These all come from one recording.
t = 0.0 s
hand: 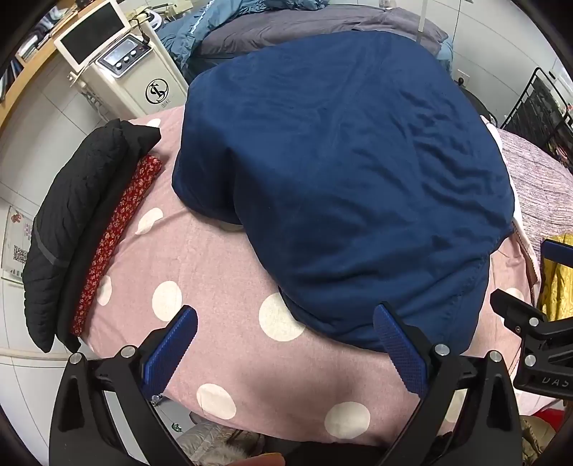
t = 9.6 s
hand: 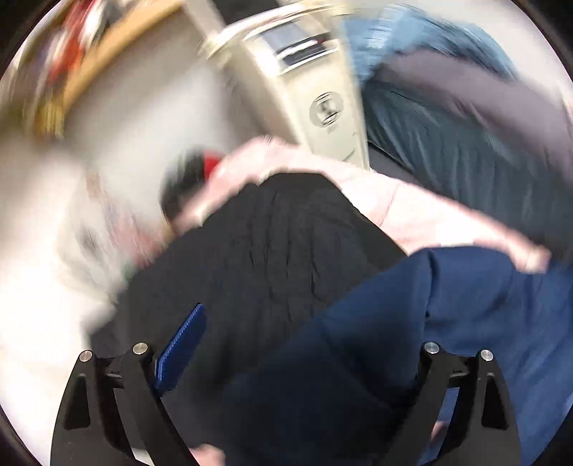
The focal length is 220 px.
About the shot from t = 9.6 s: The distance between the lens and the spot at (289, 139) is 32.7 inches.
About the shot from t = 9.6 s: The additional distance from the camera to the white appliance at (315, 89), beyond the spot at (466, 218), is 14.3 inches.
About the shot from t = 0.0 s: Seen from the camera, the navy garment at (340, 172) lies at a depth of 7.6 inches.
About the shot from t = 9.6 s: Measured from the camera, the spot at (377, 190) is 14.8 inches away.
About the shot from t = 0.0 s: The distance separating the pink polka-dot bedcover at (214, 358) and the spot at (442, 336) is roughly 12.7 inches.
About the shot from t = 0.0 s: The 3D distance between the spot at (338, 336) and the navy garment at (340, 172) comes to 6.9 inches.
